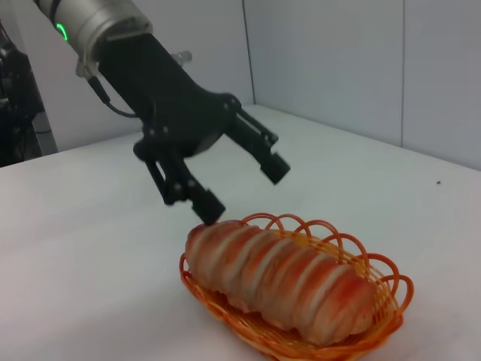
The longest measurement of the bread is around 5.5 inches.
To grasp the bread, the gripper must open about 2.1 inches.
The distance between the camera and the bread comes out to 11.6 inches.
